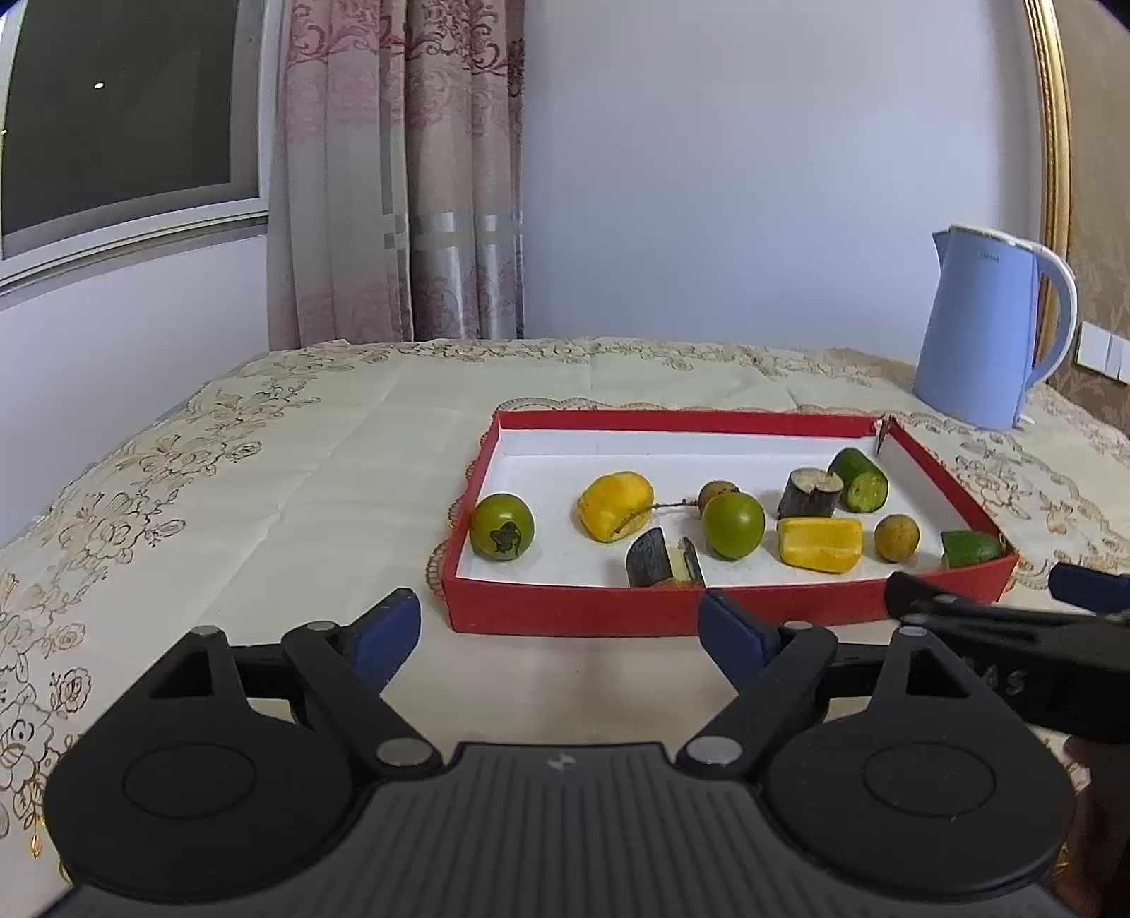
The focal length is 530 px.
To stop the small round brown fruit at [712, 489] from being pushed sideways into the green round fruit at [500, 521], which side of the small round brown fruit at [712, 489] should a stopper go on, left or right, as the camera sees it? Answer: left
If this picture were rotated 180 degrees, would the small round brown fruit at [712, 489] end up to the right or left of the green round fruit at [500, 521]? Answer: left
